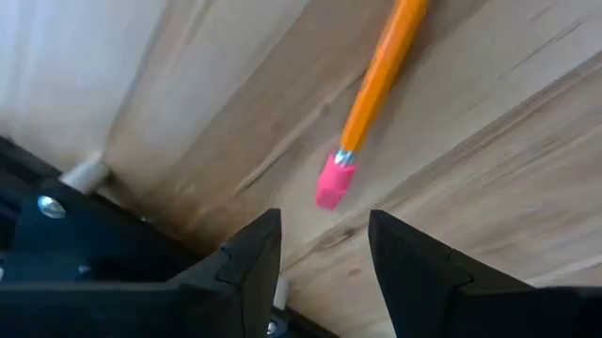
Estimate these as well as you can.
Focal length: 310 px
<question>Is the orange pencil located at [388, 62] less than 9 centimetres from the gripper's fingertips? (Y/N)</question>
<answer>Y.</answer>
